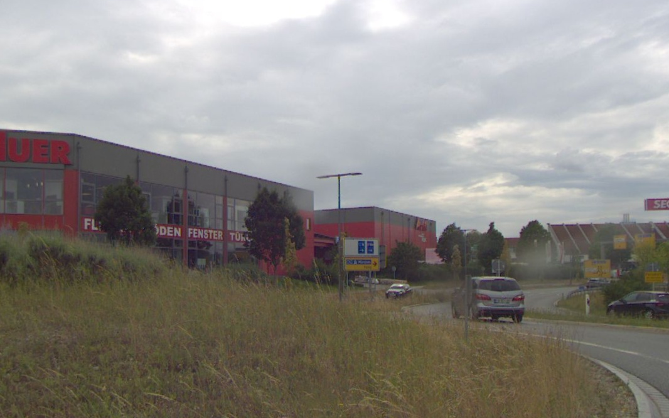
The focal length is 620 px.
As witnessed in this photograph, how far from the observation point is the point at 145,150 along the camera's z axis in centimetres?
5282

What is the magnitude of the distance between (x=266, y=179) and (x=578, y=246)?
3765 centimetres

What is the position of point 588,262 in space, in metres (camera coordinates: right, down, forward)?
(29.28, 6.22, 77.26)

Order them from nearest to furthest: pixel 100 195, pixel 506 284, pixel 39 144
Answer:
pixel 506 284 < pixel 100 195 < pixel 39 144

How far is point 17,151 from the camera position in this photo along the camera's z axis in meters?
43.4

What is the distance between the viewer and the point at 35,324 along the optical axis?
6.00 meters

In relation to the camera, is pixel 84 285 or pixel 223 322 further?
pixel 84 285

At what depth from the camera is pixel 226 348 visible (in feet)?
21.4

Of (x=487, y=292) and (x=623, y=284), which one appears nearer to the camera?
(x=487, y=292)

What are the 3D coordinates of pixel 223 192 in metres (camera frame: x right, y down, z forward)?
(-11.60, -1.72, 63.66)

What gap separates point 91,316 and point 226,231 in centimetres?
5799

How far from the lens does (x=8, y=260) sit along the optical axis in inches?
317

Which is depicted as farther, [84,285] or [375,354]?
[84,285]

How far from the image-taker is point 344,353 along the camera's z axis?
7372mm

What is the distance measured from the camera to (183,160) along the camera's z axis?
190ft

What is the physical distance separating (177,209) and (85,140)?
12.4 meters

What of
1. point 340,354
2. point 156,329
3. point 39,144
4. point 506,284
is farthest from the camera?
point 39,144

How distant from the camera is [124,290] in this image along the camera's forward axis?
9302 mm

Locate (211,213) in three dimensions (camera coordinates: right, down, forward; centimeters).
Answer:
(-1256, 39, 6192)

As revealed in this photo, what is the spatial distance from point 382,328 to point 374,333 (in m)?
0.55

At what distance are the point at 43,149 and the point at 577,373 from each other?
44561 millimetres

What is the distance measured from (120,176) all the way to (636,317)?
3298cm

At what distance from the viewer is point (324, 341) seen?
726cm
